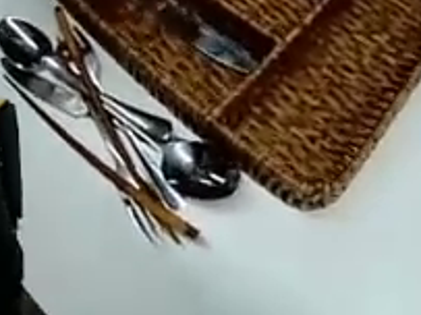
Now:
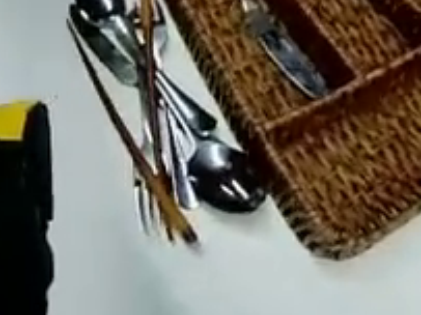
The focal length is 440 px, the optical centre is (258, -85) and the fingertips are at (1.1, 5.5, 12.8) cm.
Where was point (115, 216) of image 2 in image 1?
[120, 236]
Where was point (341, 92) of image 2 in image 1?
[268, 60]
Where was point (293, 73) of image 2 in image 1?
[220, 55]
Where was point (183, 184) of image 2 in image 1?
[165, 189]
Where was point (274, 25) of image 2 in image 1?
[188, 17]
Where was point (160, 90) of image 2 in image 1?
[110, 111]
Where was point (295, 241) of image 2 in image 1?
[280, 203]
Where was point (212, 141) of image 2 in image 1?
[174, 142]
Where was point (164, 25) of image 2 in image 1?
[92, 50]
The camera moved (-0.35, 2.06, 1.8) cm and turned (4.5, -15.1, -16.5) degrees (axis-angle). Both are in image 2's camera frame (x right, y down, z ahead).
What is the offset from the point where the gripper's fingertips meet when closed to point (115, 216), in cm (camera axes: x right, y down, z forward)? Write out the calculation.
In image 1: (120, 236)
Lens distortion: too large to triangulate
Depth ≈ 22.8 cm
Right of the camera ≈ -9.5 cm
Down from the camera ≈ 19.9 cm
From the fingertips = (right, down, depth) - fingertips = (-9.5, 19.9, 22.8) - (1.1, 5.5, 12.8) = (-10.6, 14.4, 10.0) cm
Between the fingers? no
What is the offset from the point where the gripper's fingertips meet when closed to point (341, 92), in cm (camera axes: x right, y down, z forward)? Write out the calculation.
In image 1: (268, 60)
Lens distortion: too large to triangulate
Depth ≈ 27.0 cm
Right of the camera ≈ 5.5 cm
Down from the camera ≈ 11.7 cm
From the fingertips = (right, down, depth) - fingertips = (5.5, 11.7, 27.0) - (1.1, 5.5, 12.8) = (4.4, 6.2, 14.2) cm
Between the fingers? no
